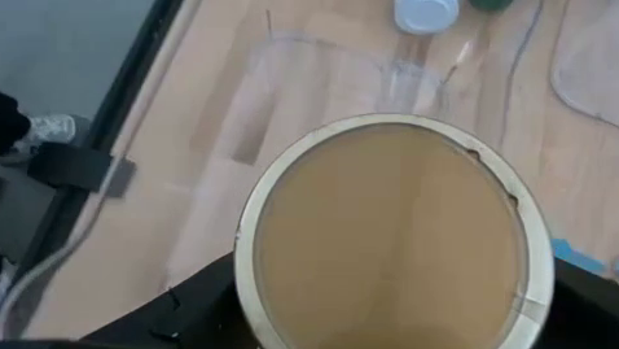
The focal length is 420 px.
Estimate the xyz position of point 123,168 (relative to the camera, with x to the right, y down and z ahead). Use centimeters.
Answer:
(-11.9, -0.4, 27.8)

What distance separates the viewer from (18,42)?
4.095ft

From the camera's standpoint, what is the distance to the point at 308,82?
0.987ft

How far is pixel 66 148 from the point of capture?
0.28 meters

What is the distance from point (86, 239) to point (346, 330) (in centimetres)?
23.9

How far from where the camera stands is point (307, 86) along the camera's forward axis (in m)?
0.30

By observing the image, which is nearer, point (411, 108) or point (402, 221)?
point (402, 221)

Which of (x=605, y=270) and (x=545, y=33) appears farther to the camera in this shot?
(x=545, y=33)

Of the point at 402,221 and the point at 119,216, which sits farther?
the point at 119,216

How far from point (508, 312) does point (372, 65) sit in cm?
25.9

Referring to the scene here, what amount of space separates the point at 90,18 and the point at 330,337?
1.45 m

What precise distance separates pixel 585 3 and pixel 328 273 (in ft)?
1.22

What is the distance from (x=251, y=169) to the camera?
0.917ft

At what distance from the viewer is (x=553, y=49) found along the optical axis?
0.31 meters

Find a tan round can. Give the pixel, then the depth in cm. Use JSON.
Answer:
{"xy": [393, 253], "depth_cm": 7.9}

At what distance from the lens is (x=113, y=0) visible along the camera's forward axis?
4.246ft

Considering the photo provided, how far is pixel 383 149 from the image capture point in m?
0.09

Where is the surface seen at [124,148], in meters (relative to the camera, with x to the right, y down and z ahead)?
(-0.121, -0.017, 0.284)
